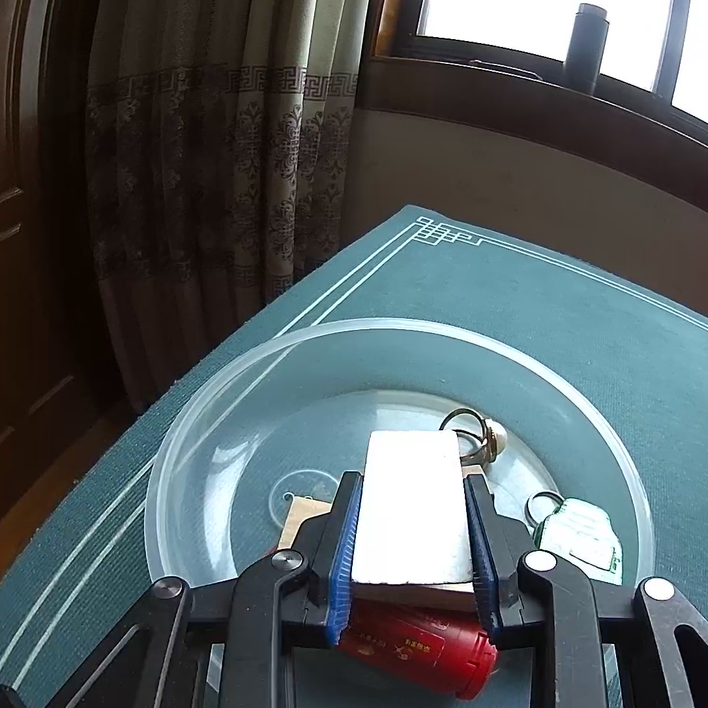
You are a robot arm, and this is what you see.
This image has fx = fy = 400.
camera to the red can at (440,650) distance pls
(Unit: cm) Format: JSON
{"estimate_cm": 11}
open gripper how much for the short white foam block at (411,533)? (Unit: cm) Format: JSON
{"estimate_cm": 3}
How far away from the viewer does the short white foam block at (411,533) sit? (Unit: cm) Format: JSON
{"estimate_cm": 10}
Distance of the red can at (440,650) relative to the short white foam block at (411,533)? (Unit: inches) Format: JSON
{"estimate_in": 2}
